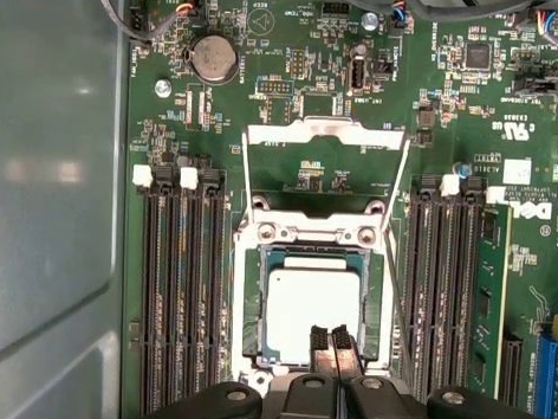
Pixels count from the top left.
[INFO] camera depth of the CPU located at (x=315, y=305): 8.7 inches
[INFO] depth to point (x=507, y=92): 8.5 inches
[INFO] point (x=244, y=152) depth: 8.1 inches
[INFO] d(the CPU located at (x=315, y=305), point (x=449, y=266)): 2.7 inches
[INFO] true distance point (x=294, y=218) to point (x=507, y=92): 4.7 inches
